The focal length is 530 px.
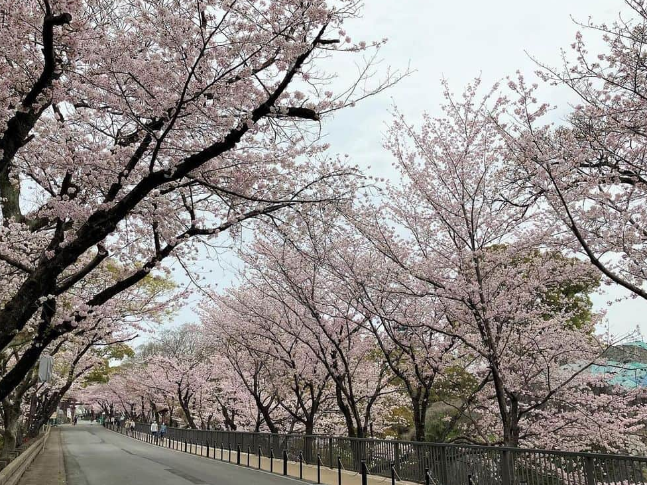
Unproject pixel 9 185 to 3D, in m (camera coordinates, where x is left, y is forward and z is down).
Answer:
(5.91, 10.15, -1.08)

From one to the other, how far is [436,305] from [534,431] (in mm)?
4545

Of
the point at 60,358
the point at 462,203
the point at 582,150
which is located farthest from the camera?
the point at 60,358

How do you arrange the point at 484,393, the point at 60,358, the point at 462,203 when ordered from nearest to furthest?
1. the point at 462,203
2. the point at 484,393
3. the point at 60,358

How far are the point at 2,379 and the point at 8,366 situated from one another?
2095cm

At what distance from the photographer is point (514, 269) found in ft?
43.3

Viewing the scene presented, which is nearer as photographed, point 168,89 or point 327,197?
point 168,89

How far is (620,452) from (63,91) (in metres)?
16.7

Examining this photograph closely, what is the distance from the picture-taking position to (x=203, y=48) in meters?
6.01

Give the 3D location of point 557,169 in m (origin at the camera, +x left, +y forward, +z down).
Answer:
(-4.25, 9.64, -1.33)

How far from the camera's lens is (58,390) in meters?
39.8

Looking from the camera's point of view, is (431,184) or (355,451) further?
(355,451)

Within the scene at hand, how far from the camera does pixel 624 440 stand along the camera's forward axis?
15256 mm

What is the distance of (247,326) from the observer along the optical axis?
77.7ft

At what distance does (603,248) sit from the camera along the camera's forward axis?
9.28 metres

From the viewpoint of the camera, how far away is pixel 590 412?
1493 centimetres

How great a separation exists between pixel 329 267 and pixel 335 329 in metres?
4.02

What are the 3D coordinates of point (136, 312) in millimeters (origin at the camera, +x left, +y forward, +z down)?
(5758, 16592, 2157)

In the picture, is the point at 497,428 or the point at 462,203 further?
the point at 497,428

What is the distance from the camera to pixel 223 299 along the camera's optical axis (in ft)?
79.3

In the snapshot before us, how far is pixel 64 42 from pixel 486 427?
15896mm

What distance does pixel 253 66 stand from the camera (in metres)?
6.95

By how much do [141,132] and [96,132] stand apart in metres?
1.31
